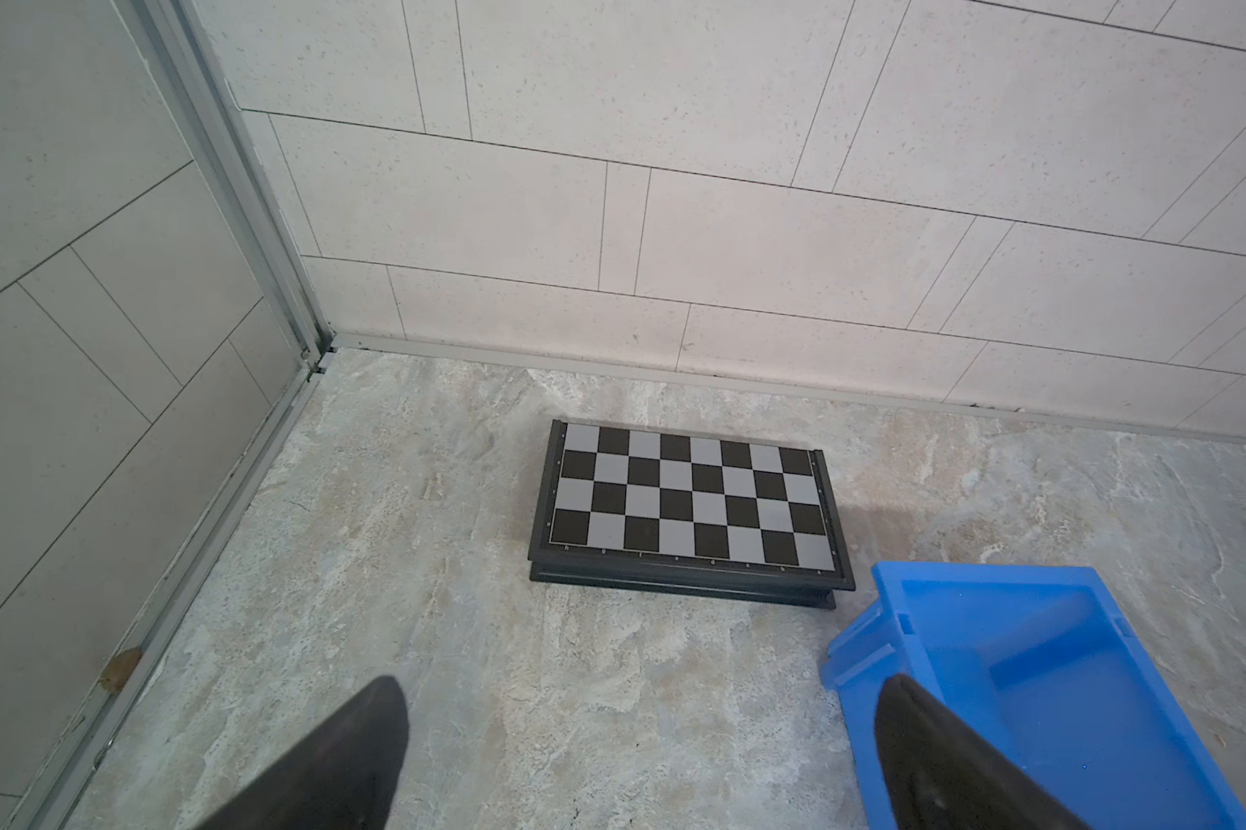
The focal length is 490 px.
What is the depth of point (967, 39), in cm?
34.1
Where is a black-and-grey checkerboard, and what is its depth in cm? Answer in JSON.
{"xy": [680, 496], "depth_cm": 39.6}
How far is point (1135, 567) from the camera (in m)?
0.448
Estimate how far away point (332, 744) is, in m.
0.073
